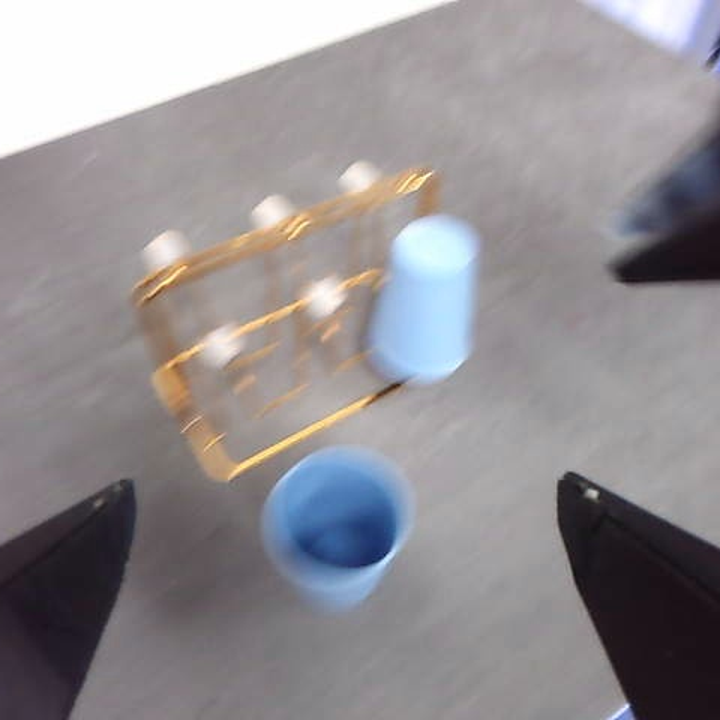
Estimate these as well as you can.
jaw tip to the upright cup seen at (338,524) distance = 37 centimetres
the rack seen at (210,261) depth = 48 centimetres
L/R offset to the rack seen at (210,261) = left by 10 centimetres
